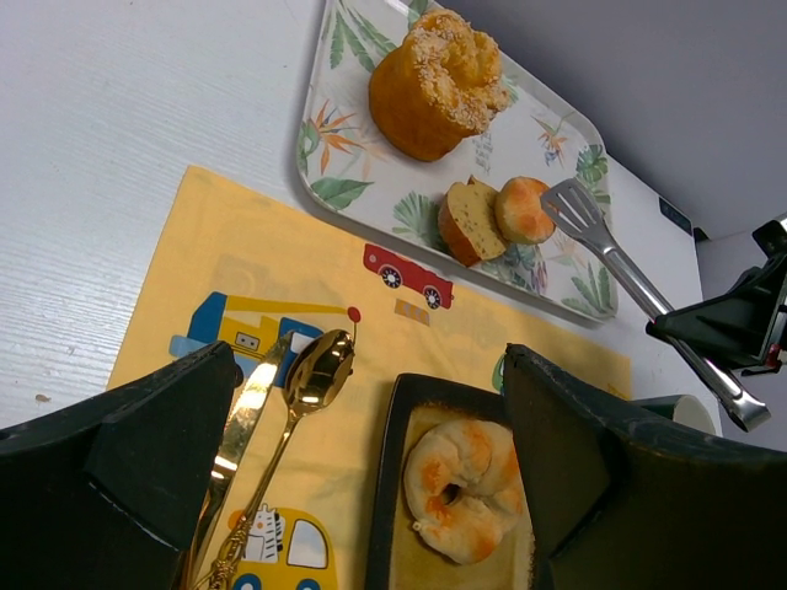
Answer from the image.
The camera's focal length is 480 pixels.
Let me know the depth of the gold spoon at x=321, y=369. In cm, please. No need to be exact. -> 34 cm
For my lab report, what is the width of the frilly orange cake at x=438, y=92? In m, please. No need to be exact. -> 0.13 m
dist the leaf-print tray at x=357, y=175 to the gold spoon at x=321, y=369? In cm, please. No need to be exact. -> 18 cm
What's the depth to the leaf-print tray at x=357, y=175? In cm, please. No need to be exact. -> 43 cm
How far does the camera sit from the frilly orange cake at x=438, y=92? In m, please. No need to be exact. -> 0.40 m
